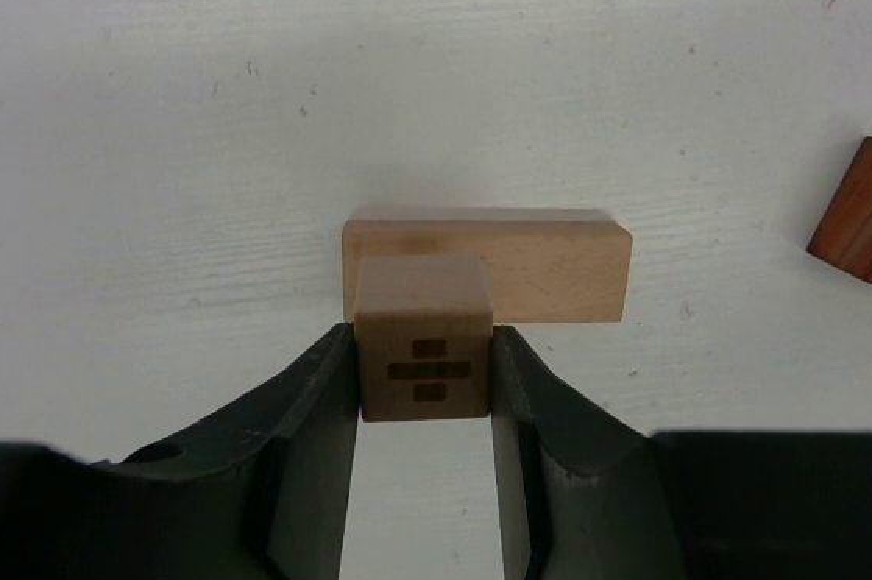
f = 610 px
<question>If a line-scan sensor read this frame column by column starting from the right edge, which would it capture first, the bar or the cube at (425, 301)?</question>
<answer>the bar</answer>
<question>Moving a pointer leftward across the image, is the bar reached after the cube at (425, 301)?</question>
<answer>no</answer>
